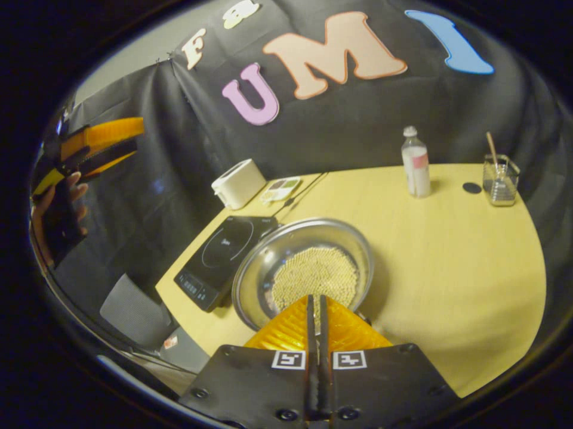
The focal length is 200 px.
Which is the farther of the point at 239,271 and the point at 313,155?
the point at 313,155

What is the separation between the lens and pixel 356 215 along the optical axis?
47.7 centimetres

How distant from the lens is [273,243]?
0.41 metres

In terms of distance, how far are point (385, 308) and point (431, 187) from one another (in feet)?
1.37

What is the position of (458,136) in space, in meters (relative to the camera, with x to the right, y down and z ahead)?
(0.503, -0.282, 0.355)

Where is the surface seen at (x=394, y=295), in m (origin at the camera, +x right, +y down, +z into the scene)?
(0.175, 0.155, 0.252)

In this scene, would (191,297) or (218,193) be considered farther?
(218,193)

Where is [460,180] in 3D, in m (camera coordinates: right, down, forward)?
(0.509, -0.122, 0.383)

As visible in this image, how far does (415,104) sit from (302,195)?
1.717 feet

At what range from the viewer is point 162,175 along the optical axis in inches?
34.92

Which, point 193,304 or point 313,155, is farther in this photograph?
point 313,155

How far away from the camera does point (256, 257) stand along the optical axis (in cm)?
39.1

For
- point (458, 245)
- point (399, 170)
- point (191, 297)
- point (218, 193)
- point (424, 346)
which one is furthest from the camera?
point (218, 193)

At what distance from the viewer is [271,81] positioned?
0.55m

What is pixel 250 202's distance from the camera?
836 millimetres

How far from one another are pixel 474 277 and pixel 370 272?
20.9 cm

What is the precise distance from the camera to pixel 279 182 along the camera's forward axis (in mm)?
842

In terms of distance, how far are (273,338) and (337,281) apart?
26.0 centimetres

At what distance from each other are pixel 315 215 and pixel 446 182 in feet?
1.39

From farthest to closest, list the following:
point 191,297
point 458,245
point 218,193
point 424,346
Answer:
point 218,193, point 191,297, point 458,245, point 424,346

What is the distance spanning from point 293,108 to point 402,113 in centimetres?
37.9

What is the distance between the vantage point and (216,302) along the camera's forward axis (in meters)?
0.35

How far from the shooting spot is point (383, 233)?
0.39 meters
